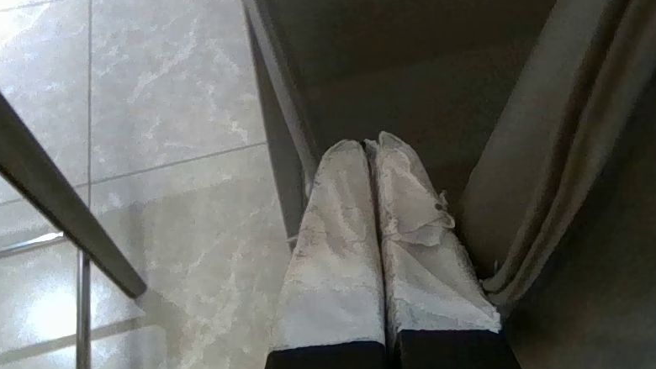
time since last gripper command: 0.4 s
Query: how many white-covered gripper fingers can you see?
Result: there are two white-covered gripper fingers.
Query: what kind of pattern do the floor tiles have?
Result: they have a marble-like pattern with pale veins.
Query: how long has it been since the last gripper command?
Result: it's been 0.4 s since the last gripper command.
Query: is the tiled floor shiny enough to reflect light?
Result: yes, there are bright reflections on the tiles.
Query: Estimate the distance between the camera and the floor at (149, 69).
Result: around 1172 millimetres
